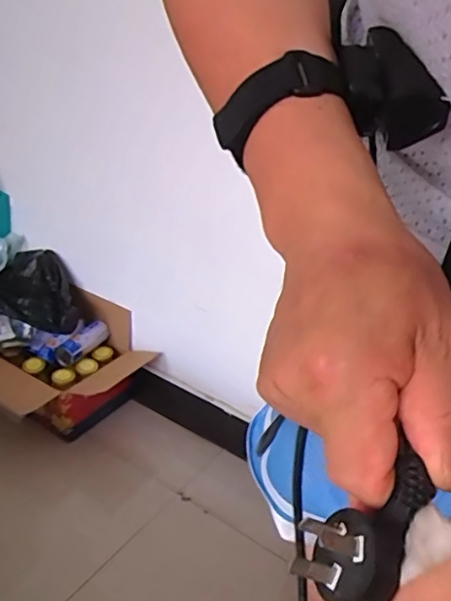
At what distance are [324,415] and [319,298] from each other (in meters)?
0.046

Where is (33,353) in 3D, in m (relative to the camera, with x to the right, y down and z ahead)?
(-0.454, 0.128, 1.357)

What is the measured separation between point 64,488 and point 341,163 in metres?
1.118

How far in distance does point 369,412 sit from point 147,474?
3.601 feet

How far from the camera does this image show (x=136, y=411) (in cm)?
136.0

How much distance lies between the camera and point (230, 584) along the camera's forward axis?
3.422 feet

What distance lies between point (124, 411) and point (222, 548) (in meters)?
0.415

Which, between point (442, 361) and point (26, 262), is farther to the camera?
point (26, 262)

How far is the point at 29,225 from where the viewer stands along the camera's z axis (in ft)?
4.868

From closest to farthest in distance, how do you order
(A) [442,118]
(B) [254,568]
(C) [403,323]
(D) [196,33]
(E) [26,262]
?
1. (C) [403,323]
2. (A) [442,118]
3. (D) [196,33]
4. (B) [254,568]
5. (E) [26,262]

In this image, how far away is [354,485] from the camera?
0.726ft

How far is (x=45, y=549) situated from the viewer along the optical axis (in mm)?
1082

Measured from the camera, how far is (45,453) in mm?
1257

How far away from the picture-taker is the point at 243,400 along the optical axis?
1.291 metres

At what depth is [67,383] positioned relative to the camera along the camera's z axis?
1261 millimetres

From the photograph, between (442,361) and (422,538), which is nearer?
(422,538)

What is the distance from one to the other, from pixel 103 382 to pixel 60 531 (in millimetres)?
323

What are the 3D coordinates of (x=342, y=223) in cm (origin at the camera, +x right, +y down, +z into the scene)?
(5.1, -3.3, 25.7)

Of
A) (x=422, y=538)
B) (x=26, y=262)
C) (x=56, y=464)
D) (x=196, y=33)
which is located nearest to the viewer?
(x=422, y=538)

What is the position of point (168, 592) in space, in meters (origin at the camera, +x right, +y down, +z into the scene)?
(-0.105, 0.539, 1.027)

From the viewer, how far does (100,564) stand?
105.4cm

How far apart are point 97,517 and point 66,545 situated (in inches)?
3.24

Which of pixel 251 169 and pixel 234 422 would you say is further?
pixel 234 422
